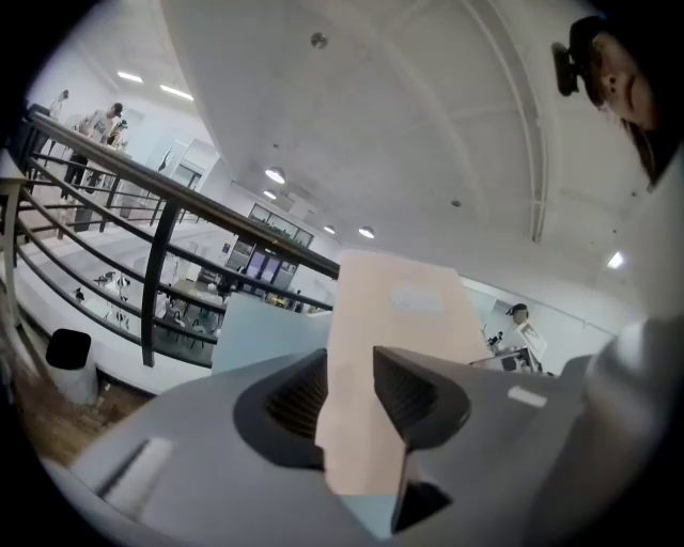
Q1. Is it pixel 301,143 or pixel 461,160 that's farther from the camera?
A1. Pixel 301,143.

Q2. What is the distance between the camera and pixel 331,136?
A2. 8.9 feet.

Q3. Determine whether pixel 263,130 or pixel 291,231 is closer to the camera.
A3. Pixel 263,130.

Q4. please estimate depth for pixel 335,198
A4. 16.6 feet.

